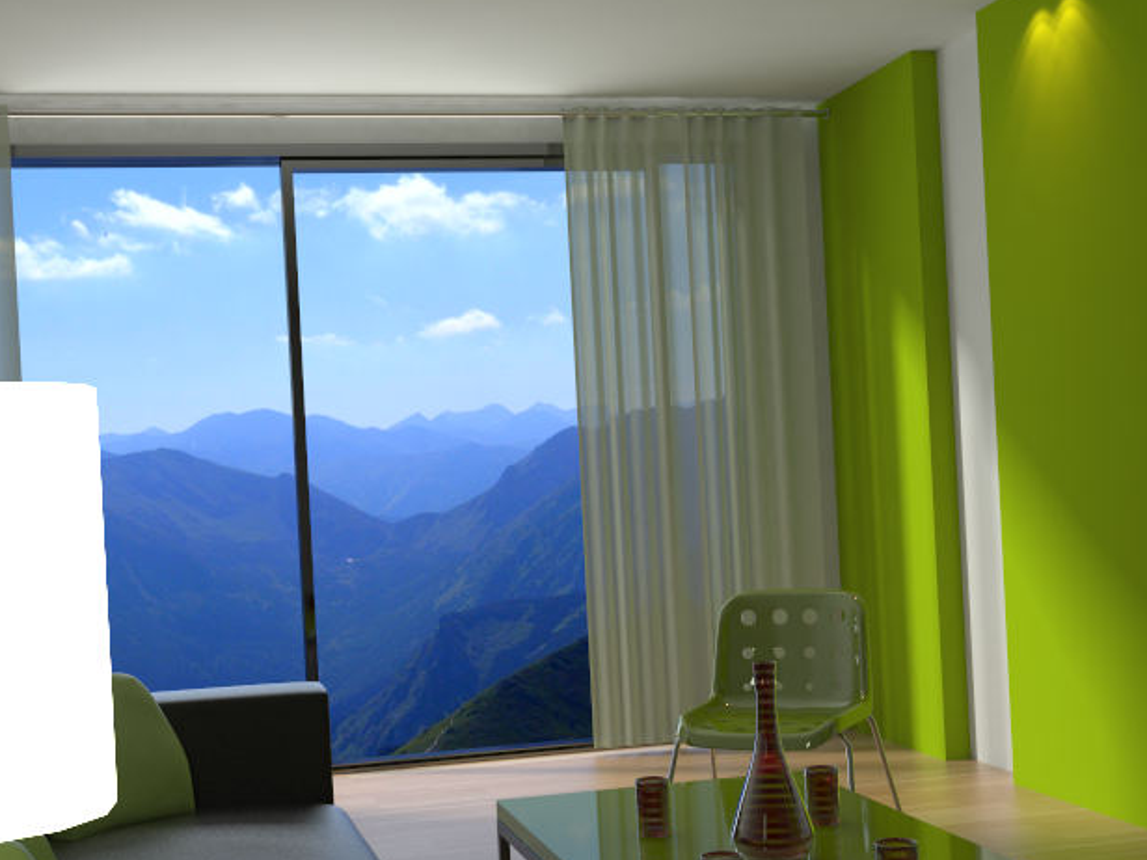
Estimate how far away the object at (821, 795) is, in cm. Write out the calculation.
Edge pixels: (820, 764), (823, 827)
Actual size: about 13.8 cm
Apparent size = sqrt((823 - 820)^2 + (827 - 764)^2) = 63 px
Focal length: about 1650 px
Depth = focal length * actual size / apparent size = 1650 * 13.8 / 63 = 361.4 cm
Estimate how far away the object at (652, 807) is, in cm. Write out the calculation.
Edge pixels: (651, 776), (655, 838)
Actual size: about 13.5 cm
Apparent size = sqrt((655 - 651)^2 + (838 - 776)^2) = 62 px
Depth = focal length * actual size / apparent size = 1650 * 13.5 / 62 = 359.3 cm
